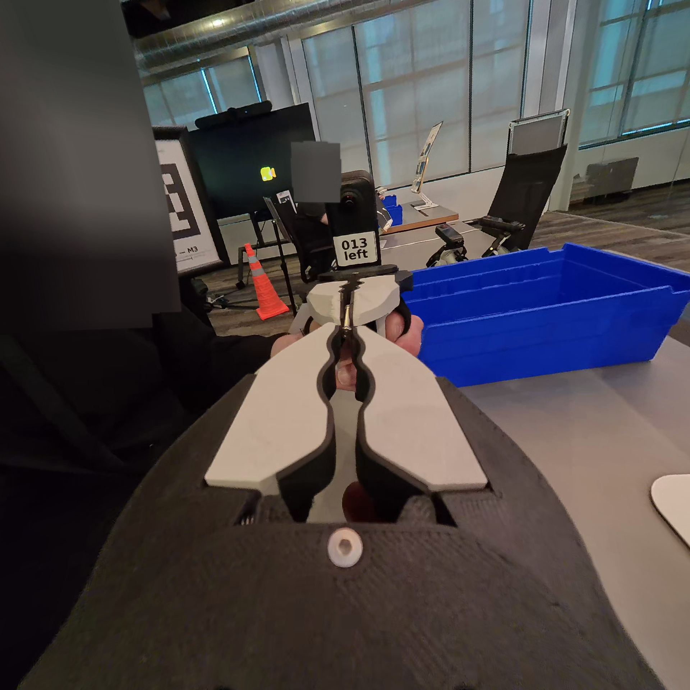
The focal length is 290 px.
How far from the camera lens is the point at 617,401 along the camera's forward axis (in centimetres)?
30.8

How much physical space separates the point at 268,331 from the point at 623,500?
2.61m

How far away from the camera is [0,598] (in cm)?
17.1

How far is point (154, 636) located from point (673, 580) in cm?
29.3

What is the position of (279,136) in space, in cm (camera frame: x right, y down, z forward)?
(-76.8, -244.3, 339.0)

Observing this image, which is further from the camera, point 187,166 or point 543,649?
point 187,166

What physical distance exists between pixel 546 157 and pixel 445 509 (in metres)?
1.41

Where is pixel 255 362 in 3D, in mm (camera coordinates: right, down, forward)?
(-117, 23, 378)

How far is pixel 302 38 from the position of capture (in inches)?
153.57

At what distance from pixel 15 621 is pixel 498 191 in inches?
69.53

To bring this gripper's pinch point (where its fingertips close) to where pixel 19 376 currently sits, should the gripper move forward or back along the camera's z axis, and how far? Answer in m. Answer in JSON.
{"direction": "forward", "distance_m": 0.055}

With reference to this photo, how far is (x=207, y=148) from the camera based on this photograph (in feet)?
11.41

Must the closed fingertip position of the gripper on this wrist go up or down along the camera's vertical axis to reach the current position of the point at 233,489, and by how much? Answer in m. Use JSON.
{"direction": "down", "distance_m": 0.039}

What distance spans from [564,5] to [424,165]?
3.72m

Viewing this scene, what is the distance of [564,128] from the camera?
144.3 cm

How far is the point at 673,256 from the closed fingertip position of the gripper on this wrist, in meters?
3.54

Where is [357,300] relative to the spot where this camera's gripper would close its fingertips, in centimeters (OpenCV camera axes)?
(0.6, -1.7, 1.7)

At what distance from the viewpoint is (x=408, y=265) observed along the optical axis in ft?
3.90

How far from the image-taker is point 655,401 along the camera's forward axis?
0.982ft

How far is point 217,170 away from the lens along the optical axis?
140.85 inches

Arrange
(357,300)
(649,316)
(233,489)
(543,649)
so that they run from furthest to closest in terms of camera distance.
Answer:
(649,316)
(357,300)
(233,489)
(543,649)

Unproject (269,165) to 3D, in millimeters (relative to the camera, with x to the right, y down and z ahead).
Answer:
(-919, -2190, 3532)

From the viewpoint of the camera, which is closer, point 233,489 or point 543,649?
point 543,649

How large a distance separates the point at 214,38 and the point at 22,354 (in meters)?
5.01

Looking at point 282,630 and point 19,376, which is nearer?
point 282,630

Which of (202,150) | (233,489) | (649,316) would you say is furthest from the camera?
(202,150)

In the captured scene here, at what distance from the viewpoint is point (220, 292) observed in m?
4.04
